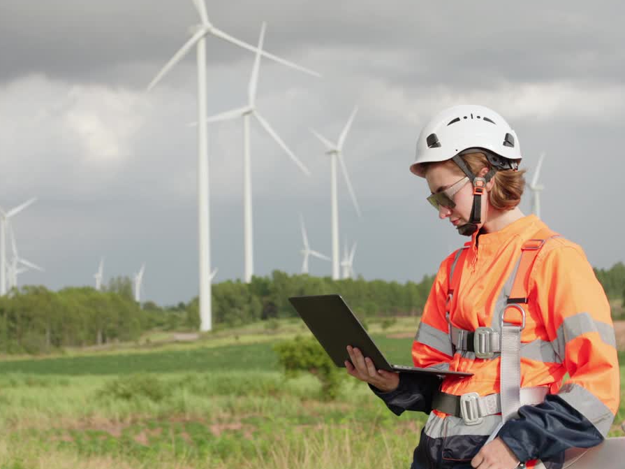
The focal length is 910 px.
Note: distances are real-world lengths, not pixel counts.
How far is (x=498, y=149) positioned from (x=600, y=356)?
731 mm

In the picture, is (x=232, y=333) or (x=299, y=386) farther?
(x=232, y=333)

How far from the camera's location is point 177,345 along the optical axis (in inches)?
2615

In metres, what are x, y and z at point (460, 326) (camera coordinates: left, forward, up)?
(-0.48, 2.97, -0.30)

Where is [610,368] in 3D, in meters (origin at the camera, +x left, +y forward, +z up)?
(-0.83, 2.55, -0.37)

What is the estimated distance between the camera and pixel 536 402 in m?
2.69

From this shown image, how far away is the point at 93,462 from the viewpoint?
9036 millimetres

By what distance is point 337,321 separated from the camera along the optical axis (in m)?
2.87

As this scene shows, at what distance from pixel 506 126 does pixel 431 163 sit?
279 millimetres

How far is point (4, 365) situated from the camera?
5179 centimetres

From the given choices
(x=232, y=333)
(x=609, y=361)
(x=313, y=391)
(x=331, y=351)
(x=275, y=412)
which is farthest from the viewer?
(x=232, y=333)

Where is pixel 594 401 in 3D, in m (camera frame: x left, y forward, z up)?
(-0.77, 2.50, -0.46)

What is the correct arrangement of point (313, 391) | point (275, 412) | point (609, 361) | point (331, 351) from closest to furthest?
1. point (609, 361)
2. point (331, 351)
3. point (275, 412)
4. point (313, 391)

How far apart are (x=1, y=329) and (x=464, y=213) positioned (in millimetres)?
69461

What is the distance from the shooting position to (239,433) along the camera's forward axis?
16488mm

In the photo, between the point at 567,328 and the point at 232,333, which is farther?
the point at 232,333

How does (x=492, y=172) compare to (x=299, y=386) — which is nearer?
(x=492, y=172)

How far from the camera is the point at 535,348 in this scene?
2720 mm

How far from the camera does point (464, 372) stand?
2793 mm

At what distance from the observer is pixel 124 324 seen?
251ft

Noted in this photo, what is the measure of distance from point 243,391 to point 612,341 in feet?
80.4

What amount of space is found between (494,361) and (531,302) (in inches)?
8.2

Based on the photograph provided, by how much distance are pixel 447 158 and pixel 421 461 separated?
981mm
